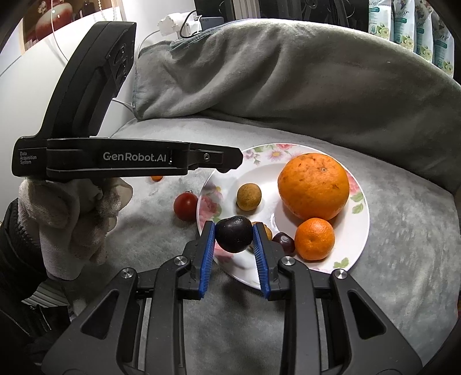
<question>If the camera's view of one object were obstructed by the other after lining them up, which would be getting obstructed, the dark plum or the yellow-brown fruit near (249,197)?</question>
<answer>The yellow-brown fruit</answer>
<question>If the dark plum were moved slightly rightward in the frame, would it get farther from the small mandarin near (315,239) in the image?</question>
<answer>No</answer>
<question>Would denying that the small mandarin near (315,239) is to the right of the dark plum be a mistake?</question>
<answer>Yes</answer>
